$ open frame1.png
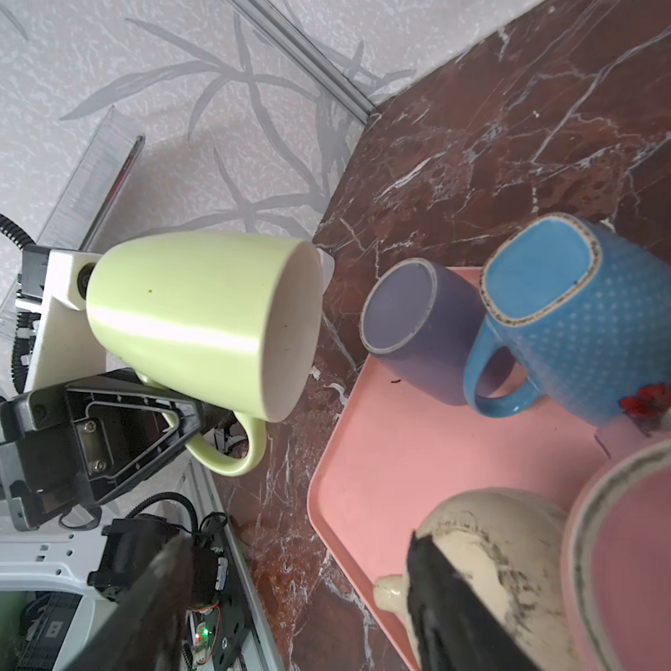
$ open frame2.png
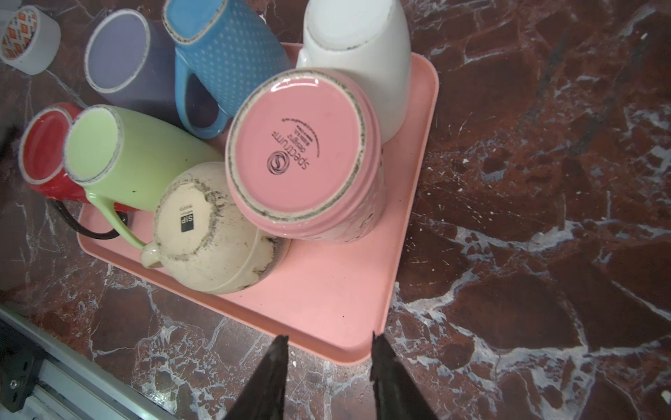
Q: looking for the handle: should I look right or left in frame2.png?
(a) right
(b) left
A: b
